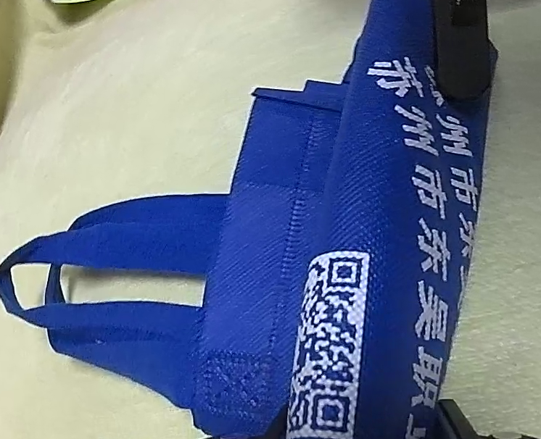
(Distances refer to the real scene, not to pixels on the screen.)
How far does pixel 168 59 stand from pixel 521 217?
29.4 cm

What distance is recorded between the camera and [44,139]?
17.19 inches

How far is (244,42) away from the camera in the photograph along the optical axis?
1.134ft

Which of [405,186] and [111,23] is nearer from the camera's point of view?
[405,186]

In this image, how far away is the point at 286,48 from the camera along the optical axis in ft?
1.036

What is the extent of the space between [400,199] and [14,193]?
1.204 ft

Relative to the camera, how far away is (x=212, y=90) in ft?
1.078

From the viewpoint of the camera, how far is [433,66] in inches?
6.89

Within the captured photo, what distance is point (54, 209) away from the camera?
359 millimetres

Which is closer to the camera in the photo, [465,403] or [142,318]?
[465,403]

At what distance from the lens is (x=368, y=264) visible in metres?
0.142

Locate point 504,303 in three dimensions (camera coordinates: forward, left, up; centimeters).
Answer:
(16.5, -7.8, -2.8)

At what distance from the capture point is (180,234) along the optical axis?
23.9 centimetres

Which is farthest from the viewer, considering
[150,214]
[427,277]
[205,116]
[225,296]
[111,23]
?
[111,23]

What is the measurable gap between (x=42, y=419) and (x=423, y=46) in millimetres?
258

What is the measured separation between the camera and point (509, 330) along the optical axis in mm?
159

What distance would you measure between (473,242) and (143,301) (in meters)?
0.141

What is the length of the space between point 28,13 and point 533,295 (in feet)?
2.097

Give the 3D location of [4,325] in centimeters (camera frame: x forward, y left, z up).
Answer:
(32.5, 18.2, -6.4)

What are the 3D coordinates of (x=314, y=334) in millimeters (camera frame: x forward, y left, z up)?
(137, -11, -30)

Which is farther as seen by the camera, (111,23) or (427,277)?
(111,23)

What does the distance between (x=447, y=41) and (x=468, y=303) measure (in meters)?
0.090

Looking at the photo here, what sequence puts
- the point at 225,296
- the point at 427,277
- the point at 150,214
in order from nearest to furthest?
the point at 427,277 → the point at 225,296 → the point at 150,214
